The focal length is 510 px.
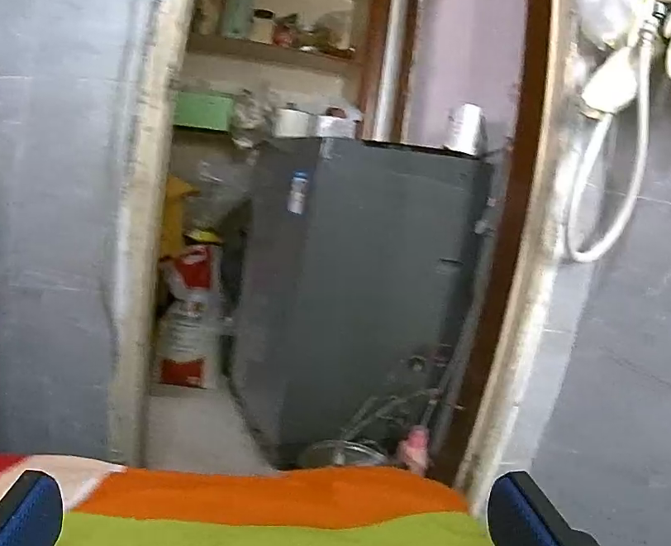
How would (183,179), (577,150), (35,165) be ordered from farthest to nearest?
(183,179) → (577,150) → (35,165)

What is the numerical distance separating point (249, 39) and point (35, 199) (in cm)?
146.8

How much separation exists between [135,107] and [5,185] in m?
0.210

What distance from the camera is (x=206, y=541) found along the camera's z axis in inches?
11.96

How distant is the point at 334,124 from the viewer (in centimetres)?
197.6

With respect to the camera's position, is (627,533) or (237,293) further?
(237,293)

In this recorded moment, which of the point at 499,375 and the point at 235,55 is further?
the point at 235,55

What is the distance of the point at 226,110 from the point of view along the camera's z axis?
5.740ft

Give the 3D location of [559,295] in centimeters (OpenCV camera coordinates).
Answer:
(44.0, 3.5, 92.8)

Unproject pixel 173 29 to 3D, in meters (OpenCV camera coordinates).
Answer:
(-0.213, -0.346, 0.625)

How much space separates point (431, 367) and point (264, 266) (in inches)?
20.67

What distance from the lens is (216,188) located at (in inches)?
66.45

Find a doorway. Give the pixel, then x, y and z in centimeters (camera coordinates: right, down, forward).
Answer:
[350,146], at (3.8, -28.5, 111.7)

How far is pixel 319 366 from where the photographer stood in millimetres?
1207

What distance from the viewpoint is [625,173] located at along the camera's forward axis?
0.836m

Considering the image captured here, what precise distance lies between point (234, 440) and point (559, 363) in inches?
35.40

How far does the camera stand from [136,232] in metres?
0.669

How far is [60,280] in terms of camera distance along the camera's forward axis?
2.087 ft
